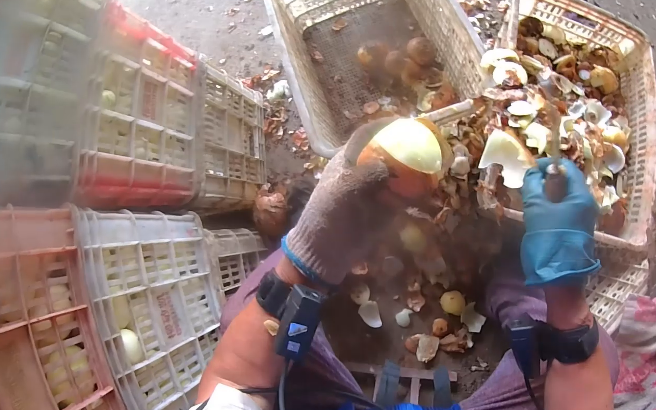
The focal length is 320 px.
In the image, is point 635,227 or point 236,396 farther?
point 635,227

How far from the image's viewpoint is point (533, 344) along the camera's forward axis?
244 mm

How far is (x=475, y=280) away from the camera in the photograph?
0.68m

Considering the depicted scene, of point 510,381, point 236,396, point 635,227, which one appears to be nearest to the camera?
point 236,396

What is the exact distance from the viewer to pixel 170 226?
494 millimetres

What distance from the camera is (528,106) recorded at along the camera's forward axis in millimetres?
418

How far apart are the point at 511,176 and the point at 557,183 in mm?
83

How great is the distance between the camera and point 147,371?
0.35 m

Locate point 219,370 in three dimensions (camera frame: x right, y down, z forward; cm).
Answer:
(-12.3, 16.6, 29.2)

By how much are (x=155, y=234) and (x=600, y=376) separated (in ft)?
2.01

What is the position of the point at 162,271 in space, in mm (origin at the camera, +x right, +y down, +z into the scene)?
(-269, 94, 453)

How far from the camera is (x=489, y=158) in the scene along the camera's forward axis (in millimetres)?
328

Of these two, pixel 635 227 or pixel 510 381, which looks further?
pixel 635 227

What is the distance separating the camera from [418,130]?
0.829 feet

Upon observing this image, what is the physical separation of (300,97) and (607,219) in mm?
652

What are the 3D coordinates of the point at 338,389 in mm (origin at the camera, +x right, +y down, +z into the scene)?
(4, 238, 368)

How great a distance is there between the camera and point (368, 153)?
0.25 meters

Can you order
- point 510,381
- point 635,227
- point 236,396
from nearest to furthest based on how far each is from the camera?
point 236,396 < point 510,381 < point 635,227

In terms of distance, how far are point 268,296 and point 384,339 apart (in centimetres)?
54.3

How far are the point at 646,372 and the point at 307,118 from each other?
0.74 metres

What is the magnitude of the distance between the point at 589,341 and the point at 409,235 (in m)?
0.45

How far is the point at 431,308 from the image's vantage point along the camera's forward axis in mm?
712
